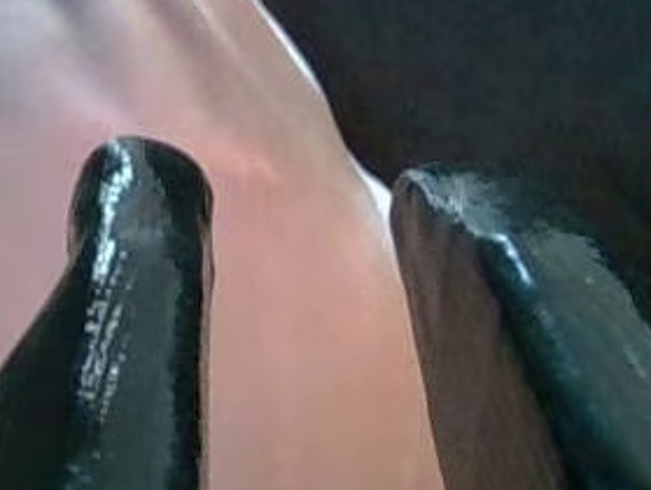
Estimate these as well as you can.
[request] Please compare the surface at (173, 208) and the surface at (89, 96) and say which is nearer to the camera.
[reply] the surface at (173, 208)
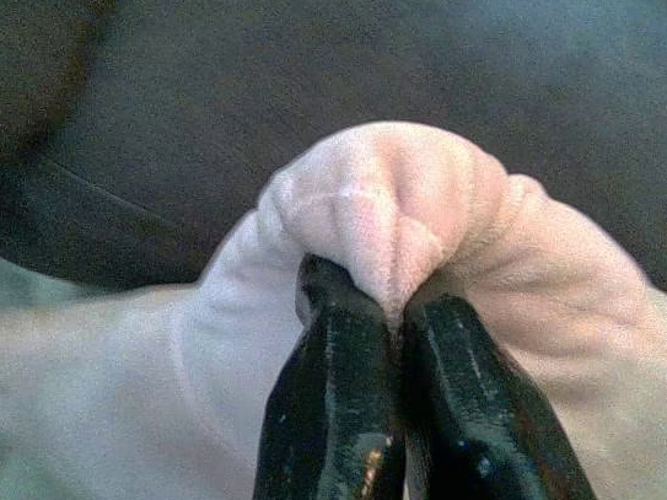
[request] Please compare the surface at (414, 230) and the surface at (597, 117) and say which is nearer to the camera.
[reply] the surface at (414, 230)
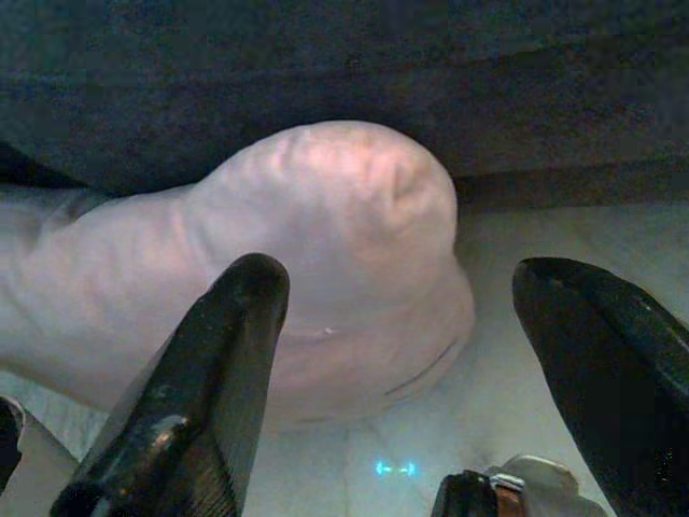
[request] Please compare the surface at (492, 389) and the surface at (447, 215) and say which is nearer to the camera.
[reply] the surface at (447, 215)
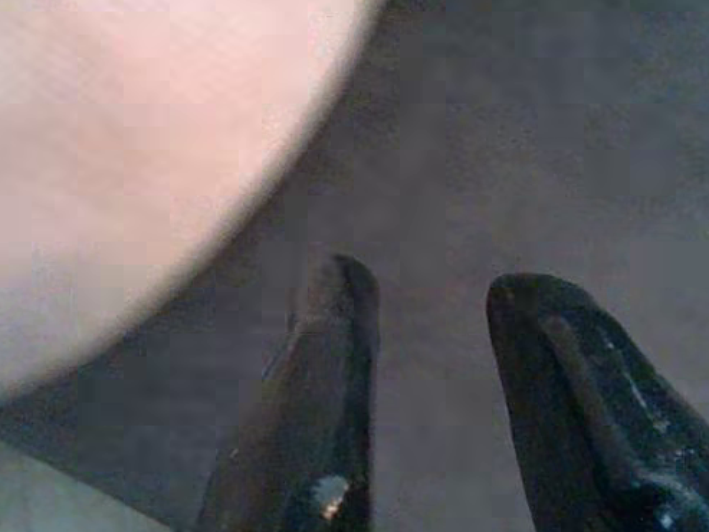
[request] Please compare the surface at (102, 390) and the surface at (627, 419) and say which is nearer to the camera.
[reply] the surface at (627, 419)
